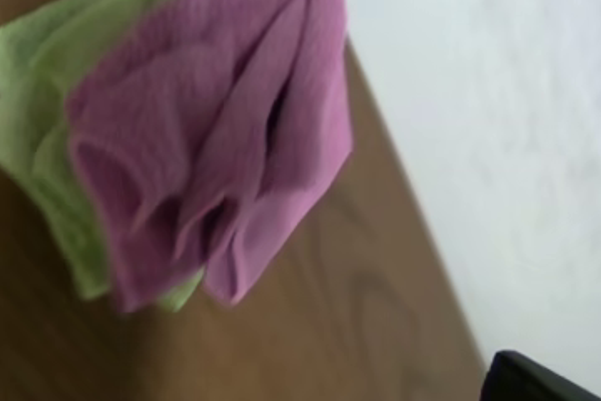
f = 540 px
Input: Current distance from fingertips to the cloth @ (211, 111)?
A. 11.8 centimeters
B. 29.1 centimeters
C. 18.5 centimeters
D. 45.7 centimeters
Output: A. 11.8 centimeters
